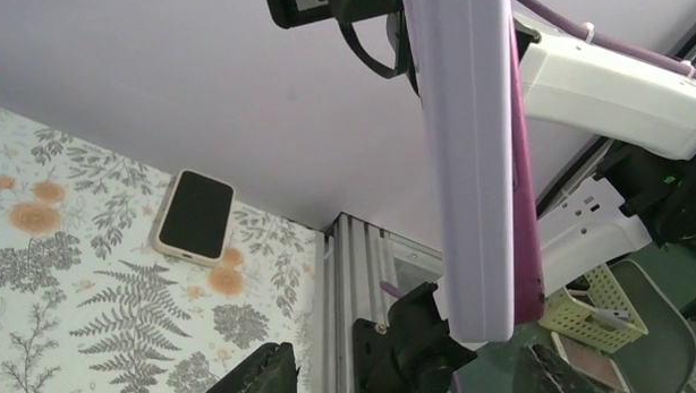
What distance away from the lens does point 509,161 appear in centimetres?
7.4

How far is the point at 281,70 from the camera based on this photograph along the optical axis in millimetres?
650

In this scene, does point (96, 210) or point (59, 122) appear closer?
point (96, 210)

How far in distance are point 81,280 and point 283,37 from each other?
35.4 cm

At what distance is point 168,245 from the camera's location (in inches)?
21.96

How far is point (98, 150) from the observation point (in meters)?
0.63

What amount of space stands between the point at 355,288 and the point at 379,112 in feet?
0.80

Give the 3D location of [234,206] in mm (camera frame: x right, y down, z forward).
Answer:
(-151, 13, 678)

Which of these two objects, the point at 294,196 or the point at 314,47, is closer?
the point at 314,47

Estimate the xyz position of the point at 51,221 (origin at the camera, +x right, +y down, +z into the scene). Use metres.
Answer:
(-0.296, 0.025, 0.523)

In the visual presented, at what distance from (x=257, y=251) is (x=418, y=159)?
0.899ft

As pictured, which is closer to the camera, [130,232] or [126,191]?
[130,232]

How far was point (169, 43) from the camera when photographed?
2.047 ft

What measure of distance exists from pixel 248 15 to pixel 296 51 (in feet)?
0.23

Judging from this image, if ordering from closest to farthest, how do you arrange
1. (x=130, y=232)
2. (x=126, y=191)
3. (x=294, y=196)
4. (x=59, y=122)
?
(x=130, y=232), (x=126, y=191), (x=59, y=122), (x=294, y=196)

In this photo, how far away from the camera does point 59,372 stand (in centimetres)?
41.9

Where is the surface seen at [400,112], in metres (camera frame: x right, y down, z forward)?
(0.076, -0.119, 0.691)

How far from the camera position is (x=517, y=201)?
0.259 feet

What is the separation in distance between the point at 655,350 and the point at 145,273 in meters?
0.90

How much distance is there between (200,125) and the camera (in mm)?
689

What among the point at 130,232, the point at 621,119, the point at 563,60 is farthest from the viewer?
the point at 130,232

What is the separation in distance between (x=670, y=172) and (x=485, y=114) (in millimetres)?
380

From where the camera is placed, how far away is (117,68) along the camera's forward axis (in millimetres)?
640
